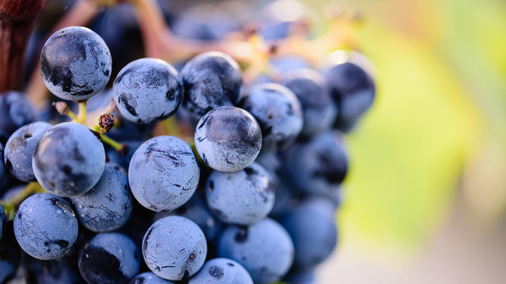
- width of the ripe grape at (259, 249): 1.4 cm
